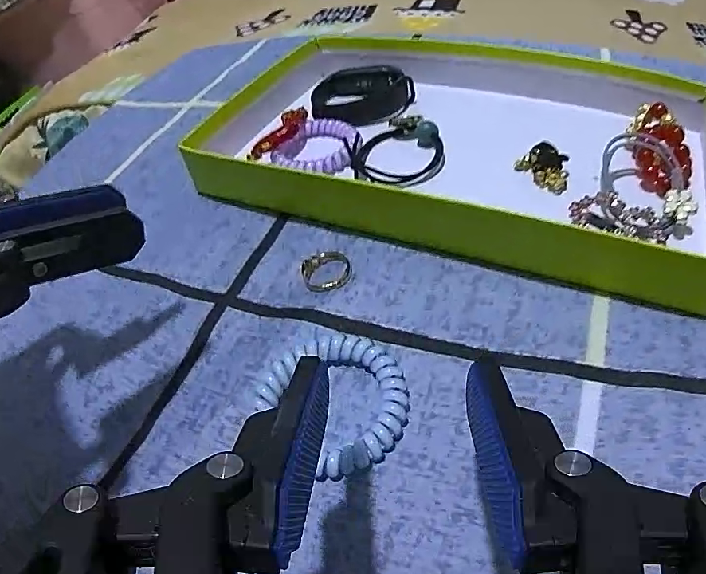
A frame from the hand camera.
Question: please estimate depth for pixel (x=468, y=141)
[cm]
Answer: 25.8

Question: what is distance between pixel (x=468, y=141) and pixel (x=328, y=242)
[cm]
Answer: 10.1

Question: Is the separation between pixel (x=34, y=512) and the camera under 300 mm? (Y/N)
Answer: Y

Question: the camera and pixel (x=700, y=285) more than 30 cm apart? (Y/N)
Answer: N

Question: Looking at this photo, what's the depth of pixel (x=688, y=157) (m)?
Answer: 0.204

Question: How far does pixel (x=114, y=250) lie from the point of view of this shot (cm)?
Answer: 14.8

